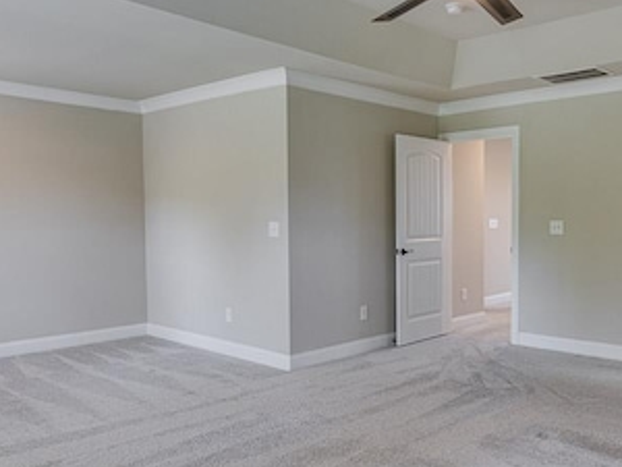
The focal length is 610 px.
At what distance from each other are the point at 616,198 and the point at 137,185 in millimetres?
4827

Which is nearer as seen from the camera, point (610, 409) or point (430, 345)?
point (610, 409)

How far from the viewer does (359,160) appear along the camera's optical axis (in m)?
5.69

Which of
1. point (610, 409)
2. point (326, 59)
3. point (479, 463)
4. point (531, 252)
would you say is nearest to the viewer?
point (479, 463)

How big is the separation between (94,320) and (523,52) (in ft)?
15.9

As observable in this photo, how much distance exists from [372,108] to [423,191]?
0.97 m

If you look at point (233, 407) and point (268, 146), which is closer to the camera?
point (233, 407)

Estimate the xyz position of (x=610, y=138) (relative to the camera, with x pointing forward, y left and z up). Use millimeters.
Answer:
(5055, -2637, 843)

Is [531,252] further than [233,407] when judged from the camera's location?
Yes

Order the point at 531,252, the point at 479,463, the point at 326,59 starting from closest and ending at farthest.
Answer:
the point at 479,463 → the point at 326,59 → the point at 531,252

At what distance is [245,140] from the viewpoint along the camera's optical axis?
5.58 metres

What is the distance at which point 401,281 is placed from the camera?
19.2ft

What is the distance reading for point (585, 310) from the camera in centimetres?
522

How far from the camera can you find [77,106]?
21.3ft

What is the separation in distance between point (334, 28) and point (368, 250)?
209 cm

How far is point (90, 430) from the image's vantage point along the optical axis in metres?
3.86

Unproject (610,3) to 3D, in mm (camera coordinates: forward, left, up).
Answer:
(4144, -2144, 1646)

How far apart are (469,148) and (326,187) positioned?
251 centimetres

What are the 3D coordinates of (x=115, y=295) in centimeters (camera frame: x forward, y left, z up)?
(671, 196, -65)

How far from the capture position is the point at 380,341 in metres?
5.81

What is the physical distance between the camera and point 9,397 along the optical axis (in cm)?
469

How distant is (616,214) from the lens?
16.5 feet

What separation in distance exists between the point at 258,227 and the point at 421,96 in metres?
2.12
